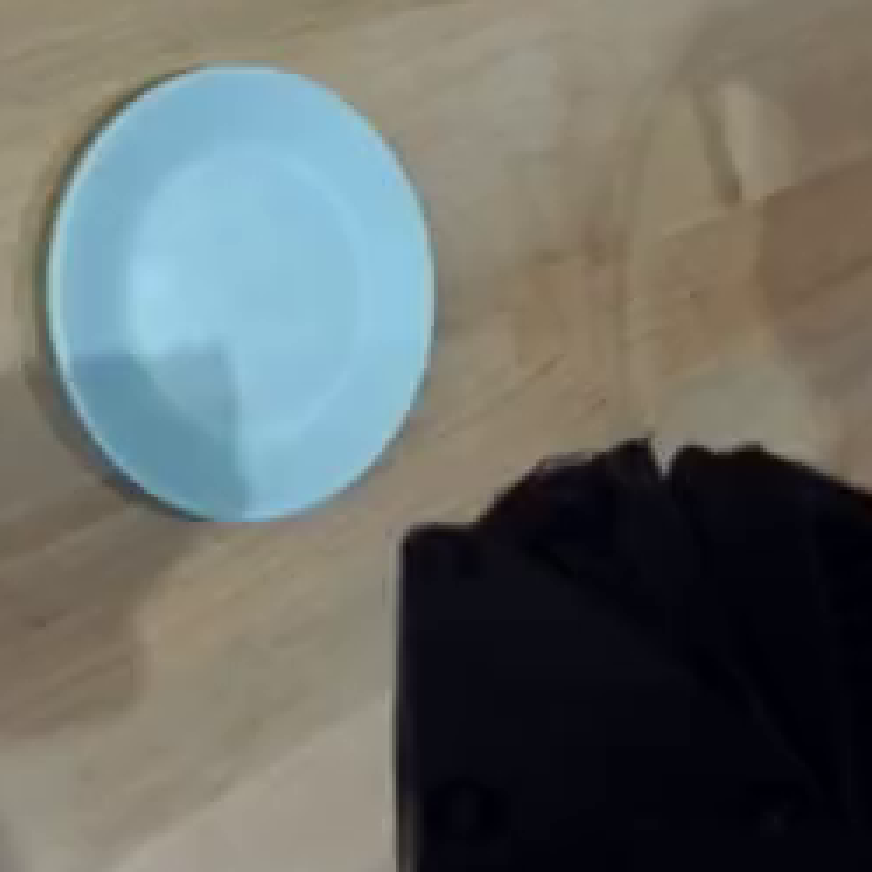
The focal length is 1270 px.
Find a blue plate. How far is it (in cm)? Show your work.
Location: (236, 246)
Edge pixels: (239, 68), (239, 520)
Size in pixels = 520 - 68 = 452 px
True size ~ 11.4 cm
Depth = focal length * true size / size in pixels = 1270 * 11.4 / 452 = 32.0 cm
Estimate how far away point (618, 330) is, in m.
0.422
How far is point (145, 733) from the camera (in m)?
0.317
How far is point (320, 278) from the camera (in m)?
0.340
